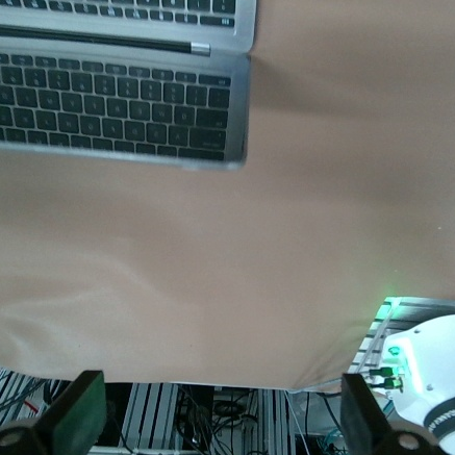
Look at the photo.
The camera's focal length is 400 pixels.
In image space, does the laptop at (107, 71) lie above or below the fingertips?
In the image, the laptop at (107, 71) is above the fingertips.
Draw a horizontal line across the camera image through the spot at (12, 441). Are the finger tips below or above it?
In the camera image, the finger tips are above the spot at (12, 441).
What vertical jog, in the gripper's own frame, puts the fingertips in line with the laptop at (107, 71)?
Shift 7 in up.
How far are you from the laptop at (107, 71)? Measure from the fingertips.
Something like 11 in.
